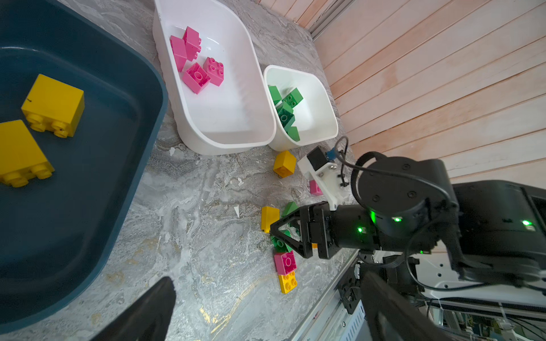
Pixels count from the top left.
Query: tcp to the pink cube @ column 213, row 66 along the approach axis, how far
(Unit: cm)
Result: That'd be 31.7 cm.
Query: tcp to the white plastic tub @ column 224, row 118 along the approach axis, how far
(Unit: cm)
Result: That'd be 29.7 cm.
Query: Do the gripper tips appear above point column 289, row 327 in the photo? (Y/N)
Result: Y.
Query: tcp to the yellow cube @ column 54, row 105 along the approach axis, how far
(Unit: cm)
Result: That'd be 13.2 cm.
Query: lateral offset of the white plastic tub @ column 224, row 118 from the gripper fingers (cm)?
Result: 7.4 cm to the left or so.
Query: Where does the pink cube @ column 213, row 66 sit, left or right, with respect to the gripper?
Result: left
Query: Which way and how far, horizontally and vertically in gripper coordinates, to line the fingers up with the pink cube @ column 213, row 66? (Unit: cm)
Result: Go 8.9 cm to the left and 9.7 cm up.
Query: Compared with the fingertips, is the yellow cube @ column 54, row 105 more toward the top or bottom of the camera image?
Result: The yellow cube @ column 54, row 105 is nearer the top of the camera image than the fingertips.
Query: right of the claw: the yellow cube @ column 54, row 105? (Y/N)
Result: N
